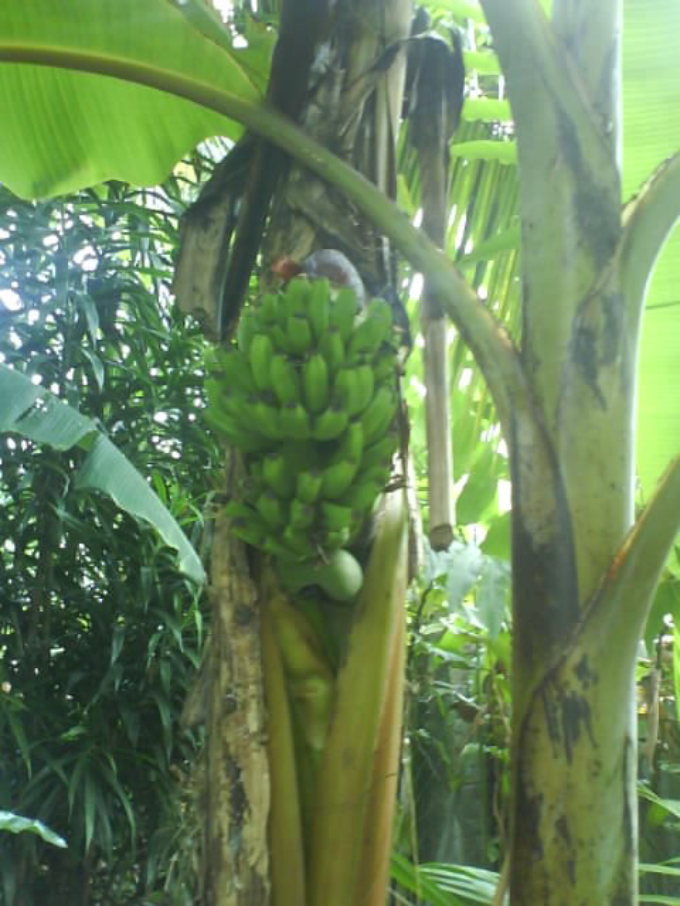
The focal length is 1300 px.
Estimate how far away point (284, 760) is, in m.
2.051
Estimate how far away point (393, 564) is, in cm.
209.1
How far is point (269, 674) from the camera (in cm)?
207.8
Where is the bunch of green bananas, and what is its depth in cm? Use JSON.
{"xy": [306, 419], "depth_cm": 192.5}
